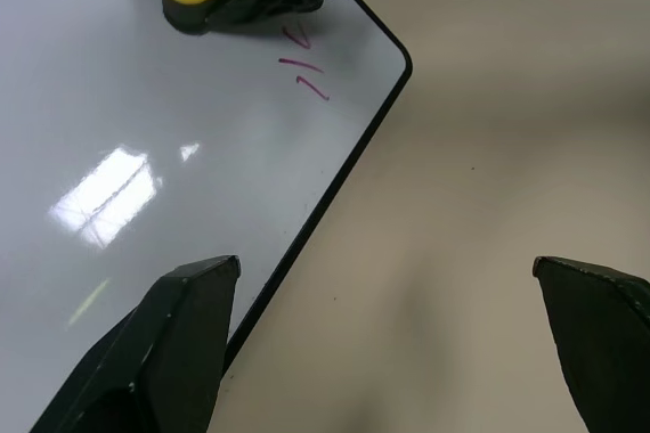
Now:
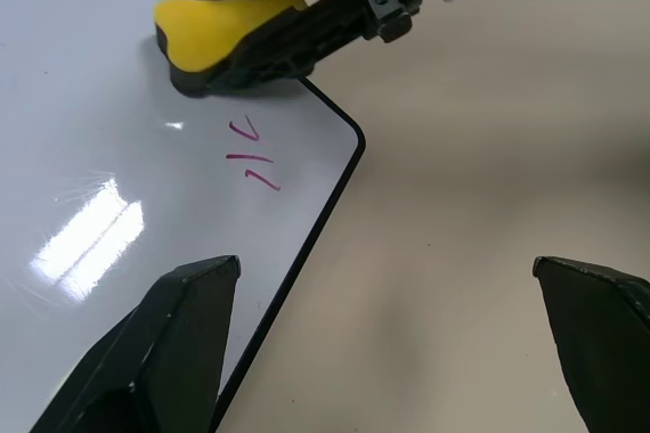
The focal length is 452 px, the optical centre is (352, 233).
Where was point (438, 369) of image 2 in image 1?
[480, 298]
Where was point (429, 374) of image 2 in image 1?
[470, 302]
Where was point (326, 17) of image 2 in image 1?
out of view
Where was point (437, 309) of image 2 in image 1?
[479, 240]
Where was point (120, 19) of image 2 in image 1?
out of view
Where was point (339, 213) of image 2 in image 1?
[380, 141]
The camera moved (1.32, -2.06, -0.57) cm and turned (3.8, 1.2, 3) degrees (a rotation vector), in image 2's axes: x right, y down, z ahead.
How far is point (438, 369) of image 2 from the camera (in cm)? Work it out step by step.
Match in image 1: (480, 298)
Lens distortion: small
With the camera's turn undone = (480, 298) rotated by (-3.8, -1.2, -3) degrees = (475, 322)
Parallax in y = 322 - 369 = -47 px
Pixels from centre = 322 - 233 = 89 px
Depth = (focal length × move down - pixels from centre × move ahead) / parallax = (452 × (-2.06) - 89 × (-0.57)) / (-47) = (-931.12 - (-50.73)) / (-47) = -880.39 / (-47) = 18.7 cm
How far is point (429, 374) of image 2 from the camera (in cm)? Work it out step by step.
Match in image 1: (470, 302)
Lens distortion: small
With the camera's turn undone = (470, 302) rotated by (-3.8, -1.2, -3) degrees = (466, 326)
Parallax in y = 326 - 374 = -48 px
Pixels from centre = 326 - 233 = 93 px
Depth = (focal length × move down - pixels from centre × move ahead) / parallax = (452 × (-2.06) - 93 × (-0.57)) / (-48) = (-931.12 - (-53.01)) / (-48) = -878.11 / (-48) = 18.3 cm
